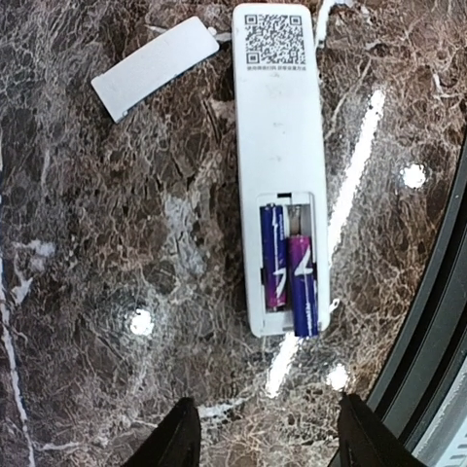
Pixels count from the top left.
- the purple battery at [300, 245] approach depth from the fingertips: 2.4 inches
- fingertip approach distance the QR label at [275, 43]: 3.4 inches
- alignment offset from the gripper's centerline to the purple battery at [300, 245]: right 0.5 inches and up 1.1 inches
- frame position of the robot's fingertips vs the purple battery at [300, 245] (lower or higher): lower
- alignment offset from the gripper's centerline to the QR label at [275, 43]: right 0.1 inches and up 4.3 inches
